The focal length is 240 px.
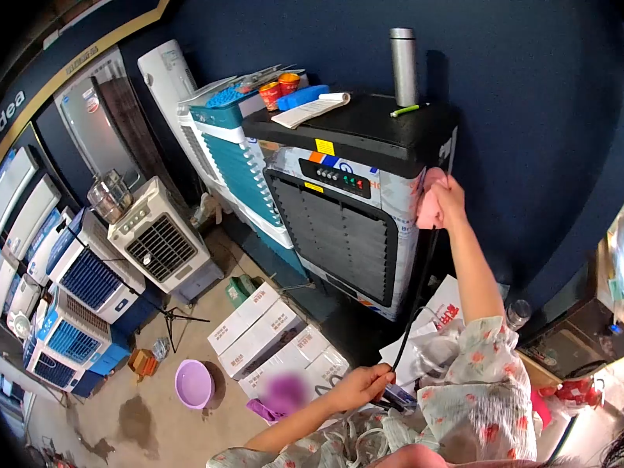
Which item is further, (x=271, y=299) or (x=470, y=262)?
(x=271, y=299)

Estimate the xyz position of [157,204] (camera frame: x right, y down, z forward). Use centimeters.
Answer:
(-96.9, -19.3, 126.5)

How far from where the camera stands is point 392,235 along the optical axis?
589 millimetres

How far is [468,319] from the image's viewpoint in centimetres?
32.5

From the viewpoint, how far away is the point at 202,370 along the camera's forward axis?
128.3 cm

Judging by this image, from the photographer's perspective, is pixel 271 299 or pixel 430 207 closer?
pixel 430 207

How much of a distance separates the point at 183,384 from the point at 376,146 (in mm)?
1852

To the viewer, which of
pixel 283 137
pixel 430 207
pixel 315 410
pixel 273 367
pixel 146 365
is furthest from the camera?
pixel 146 365

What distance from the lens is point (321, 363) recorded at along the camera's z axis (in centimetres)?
71.7

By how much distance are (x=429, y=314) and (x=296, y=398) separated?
54.1cm

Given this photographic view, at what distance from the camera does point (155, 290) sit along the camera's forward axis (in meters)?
1.87

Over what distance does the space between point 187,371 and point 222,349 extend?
2.949 feet

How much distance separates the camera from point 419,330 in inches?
27.50

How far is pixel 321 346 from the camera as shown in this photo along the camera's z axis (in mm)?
756

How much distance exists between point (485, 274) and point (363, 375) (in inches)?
10.21

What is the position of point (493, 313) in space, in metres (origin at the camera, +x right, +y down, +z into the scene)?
(0.291, 0.127, 0.291)

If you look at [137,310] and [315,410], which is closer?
[315,410]

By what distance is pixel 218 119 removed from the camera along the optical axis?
0.81m

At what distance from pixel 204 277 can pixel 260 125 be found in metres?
1.49

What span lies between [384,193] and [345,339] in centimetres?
108.7

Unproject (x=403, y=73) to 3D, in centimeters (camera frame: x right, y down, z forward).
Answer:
(21.8, -40.6, 46.7)

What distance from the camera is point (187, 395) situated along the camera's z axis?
124.2cm

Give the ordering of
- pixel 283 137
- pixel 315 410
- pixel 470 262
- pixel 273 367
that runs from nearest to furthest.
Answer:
pixel 315 410
pixel 470 262
pixel 283 137
pixel 273 367
